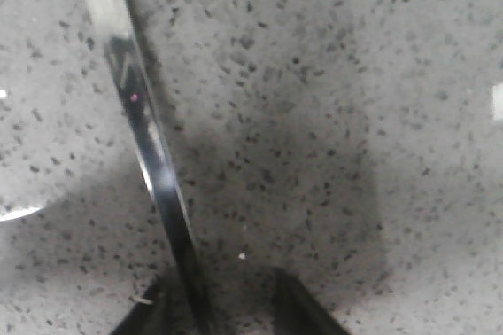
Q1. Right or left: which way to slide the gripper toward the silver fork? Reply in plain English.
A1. Left!

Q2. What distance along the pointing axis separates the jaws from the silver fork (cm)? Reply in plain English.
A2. That'd be 1.3 cm.

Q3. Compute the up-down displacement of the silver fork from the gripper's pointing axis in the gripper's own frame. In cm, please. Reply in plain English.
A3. Should be 7.3 cm up.

